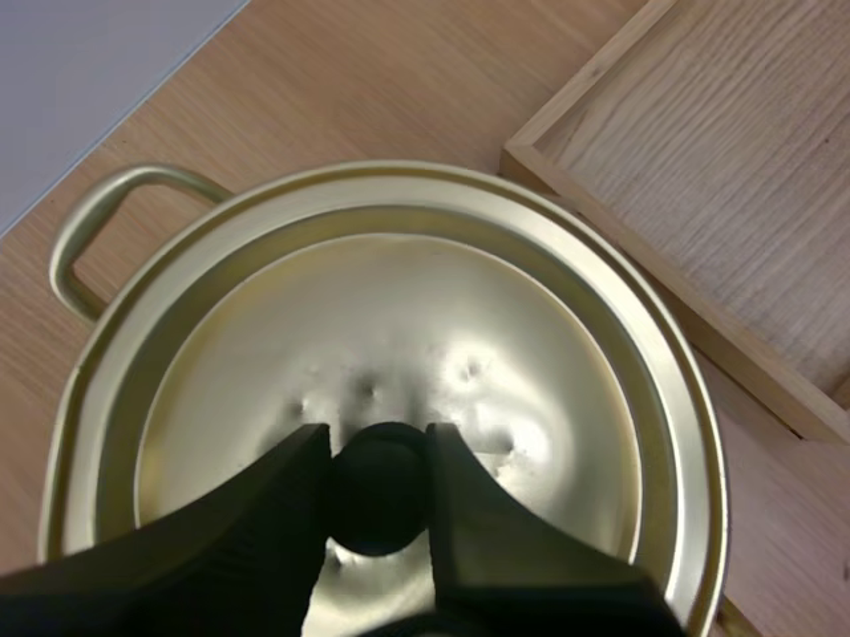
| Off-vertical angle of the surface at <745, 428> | 90 degrees |
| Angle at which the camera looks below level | 80 degrees |
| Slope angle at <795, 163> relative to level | 0 degrees |
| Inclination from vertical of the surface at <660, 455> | 54 degrees |
